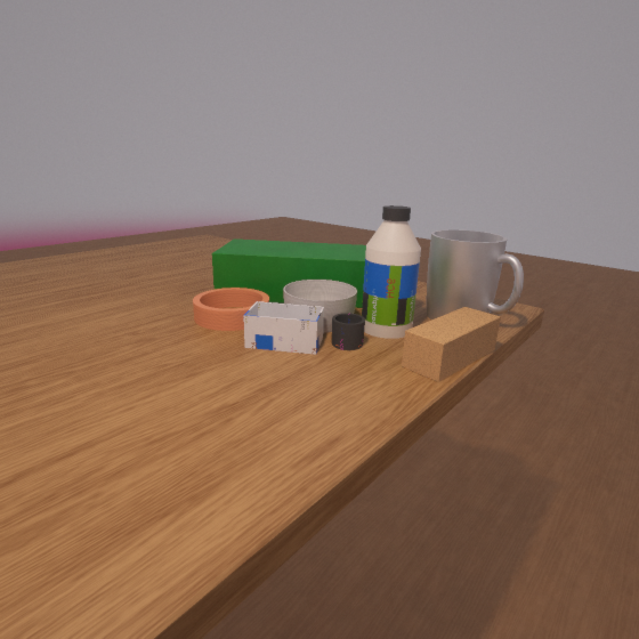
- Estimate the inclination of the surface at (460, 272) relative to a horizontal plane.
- Approximately 88 degrees
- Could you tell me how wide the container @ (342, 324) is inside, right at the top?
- Approximately 1.1 in
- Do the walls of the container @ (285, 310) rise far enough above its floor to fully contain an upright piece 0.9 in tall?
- Yes
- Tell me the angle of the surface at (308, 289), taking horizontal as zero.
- Approximately 86 degrees
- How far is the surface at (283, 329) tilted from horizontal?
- Approximately 90 degrees
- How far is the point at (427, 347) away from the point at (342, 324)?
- Approximately 3.7 in
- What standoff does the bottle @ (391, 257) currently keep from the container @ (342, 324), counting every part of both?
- Approximately 0.9 in
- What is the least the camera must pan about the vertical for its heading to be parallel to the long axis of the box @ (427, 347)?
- Approximately 46 degrees
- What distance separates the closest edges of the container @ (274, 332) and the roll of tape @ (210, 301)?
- Approximately 0.5 in
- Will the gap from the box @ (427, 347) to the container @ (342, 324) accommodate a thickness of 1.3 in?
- Yes
